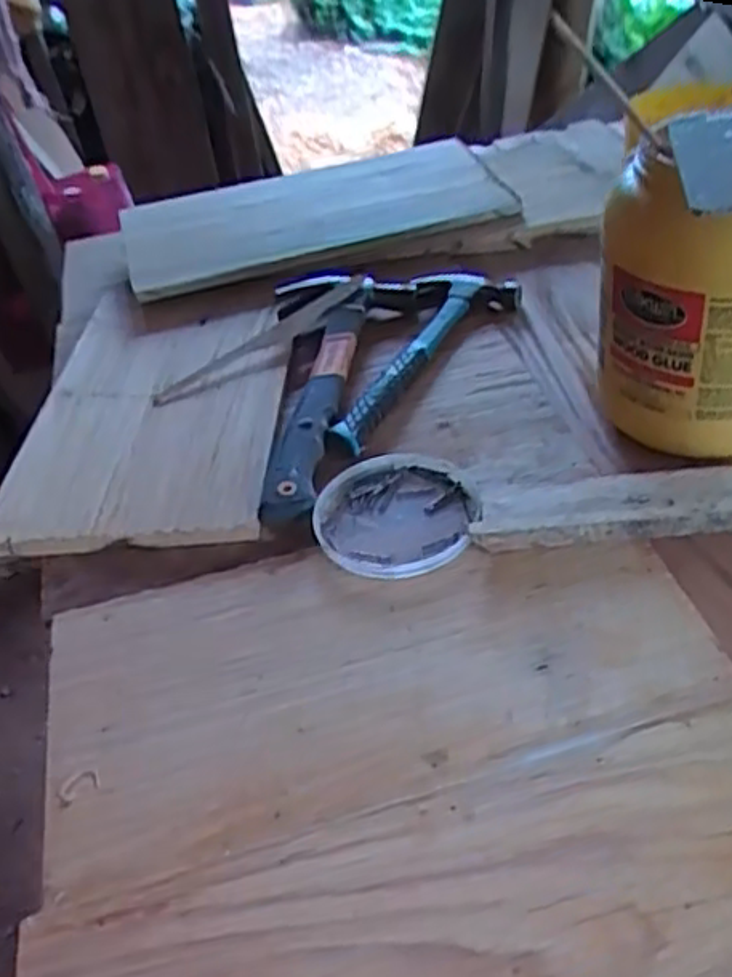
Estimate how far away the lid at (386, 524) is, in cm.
66.4
